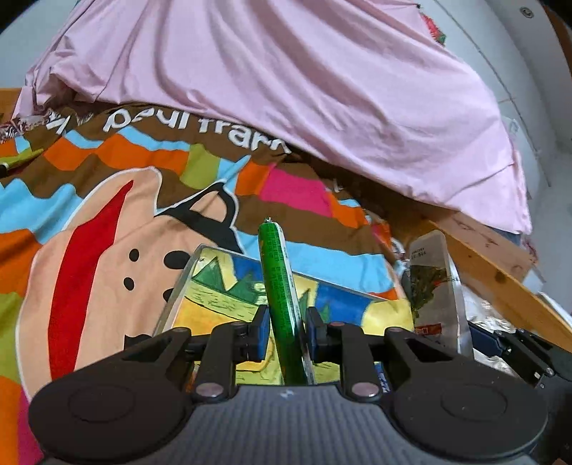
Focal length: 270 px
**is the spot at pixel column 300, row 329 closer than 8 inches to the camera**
yes

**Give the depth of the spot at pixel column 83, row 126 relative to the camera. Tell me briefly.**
Somewhere near 12 inches.

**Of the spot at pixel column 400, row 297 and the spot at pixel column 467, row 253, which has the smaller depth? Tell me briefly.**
The closer one is the spot at pixel column 400, row 297.

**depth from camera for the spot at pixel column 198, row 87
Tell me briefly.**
Roughly 18 inches.

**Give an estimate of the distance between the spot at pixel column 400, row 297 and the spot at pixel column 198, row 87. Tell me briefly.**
About 23 inches, straight-line.

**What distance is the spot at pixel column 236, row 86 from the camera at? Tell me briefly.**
The camera is 20 inches from the spot at pixel column 236, row 86.

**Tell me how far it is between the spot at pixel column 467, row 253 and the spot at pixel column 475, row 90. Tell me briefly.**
I get 19 inches.

